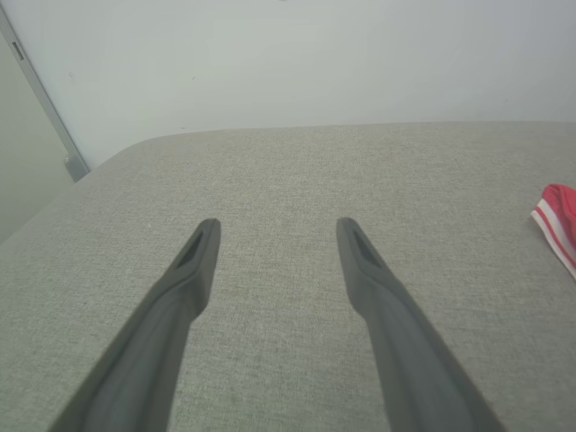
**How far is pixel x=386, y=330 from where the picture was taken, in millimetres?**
69

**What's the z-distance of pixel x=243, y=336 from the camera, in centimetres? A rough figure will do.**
19

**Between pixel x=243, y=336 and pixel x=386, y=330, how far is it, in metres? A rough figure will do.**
0.14

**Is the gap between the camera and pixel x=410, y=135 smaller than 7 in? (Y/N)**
N

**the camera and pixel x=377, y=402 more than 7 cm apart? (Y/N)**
Y

